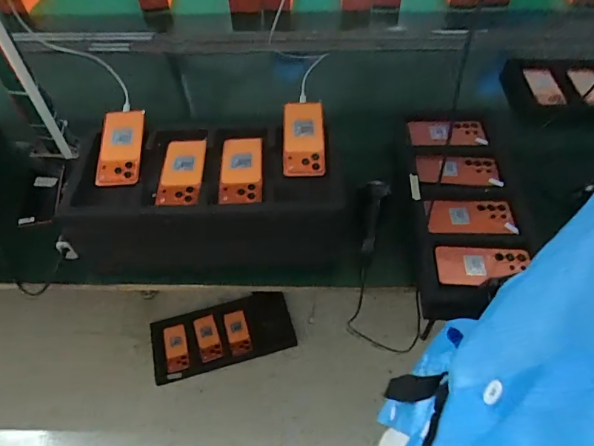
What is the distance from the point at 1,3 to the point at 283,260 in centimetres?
126.6

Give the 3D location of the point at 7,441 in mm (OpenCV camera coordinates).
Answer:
(-890, 670, 1303)

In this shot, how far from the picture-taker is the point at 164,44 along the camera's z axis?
1.232 m

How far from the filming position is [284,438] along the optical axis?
129.3 centimetres

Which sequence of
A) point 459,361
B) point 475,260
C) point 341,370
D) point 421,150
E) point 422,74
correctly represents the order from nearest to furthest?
point 459,361
point 475,260
point 421,150
point 422,74
point 341,370

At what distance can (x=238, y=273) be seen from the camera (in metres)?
0.786

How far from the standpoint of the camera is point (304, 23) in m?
1.215

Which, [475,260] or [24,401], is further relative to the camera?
[24,401]

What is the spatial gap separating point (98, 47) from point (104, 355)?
101.0 cm

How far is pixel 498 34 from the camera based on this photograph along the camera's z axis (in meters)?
1.214

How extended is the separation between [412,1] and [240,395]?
1.293 metres

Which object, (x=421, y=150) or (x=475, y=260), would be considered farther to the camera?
(x=421, y=150)

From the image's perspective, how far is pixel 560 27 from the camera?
43.02 inches

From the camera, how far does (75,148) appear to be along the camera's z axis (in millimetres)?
1000

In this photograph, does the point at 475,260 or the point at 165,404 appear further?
the point at 165,404

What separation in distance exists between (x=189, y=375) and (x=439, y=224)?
1.008 metres

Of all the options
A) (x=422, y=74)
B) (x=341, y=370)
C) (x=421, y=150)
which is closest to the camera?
(x=421, y=150)

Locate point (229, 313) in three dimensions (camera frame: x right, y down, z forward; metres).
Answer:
(-0.236, 0.317, 1.496)

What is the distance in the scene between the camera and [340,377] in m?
1.386

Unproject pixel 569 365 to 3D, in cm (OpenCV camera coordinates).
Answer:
(17.4, 9.1, 27.0)

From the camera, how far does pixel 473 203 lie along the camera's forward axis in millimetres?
819

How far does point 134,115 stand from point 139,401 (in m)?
0.975

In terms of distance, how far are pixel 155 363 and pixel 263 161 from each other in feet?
3.165
